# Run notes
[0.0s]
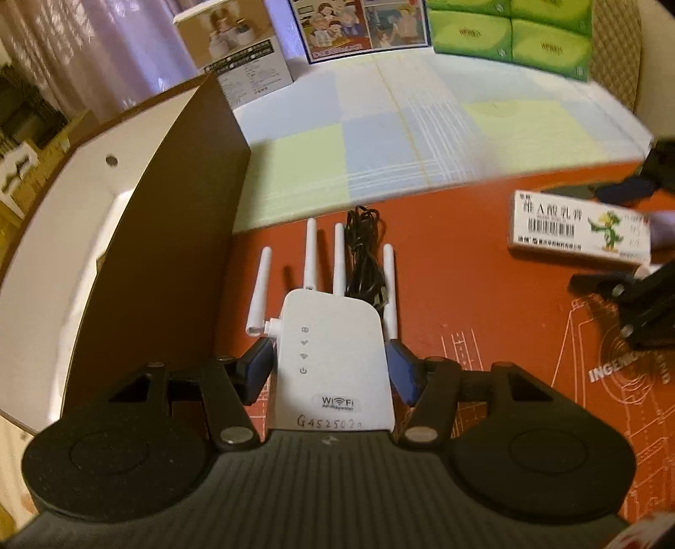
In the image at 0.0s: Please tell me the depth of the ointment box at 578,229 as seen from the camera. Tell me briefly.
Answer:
Looks like 169mm.
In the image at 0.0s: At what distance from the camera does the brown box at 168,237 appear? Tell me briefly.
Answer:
Looks like 191mm.
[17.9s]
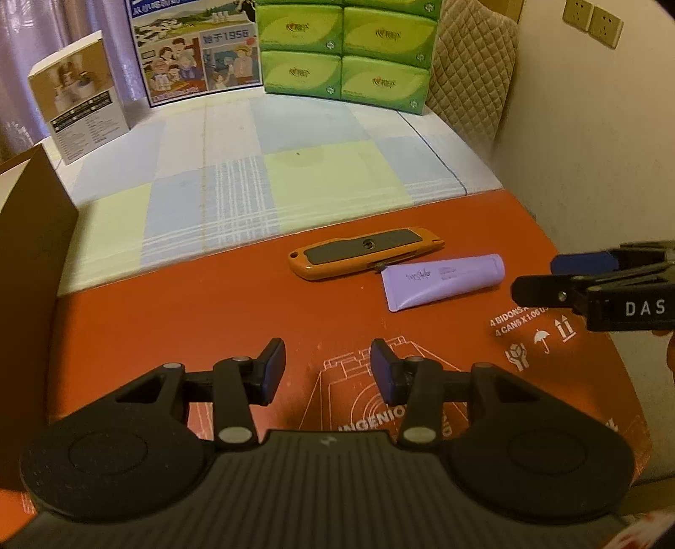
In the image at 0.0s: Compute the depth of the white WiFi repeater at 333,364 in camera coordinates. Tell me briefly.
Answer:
It's roughly 139mm from the lens.
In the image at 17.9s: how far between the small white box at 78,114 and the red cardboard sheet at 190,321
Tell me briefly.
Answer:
Around 404mm, point to point.
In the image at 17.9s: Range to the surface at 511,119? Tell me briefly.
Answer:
747mm.
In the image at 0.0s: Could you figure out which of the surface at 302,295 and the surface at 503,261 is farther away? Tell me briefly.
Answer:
That's the surface at 503,261.
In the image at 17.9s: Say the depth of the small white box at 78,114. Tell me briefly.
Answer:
It's about 330mm away.
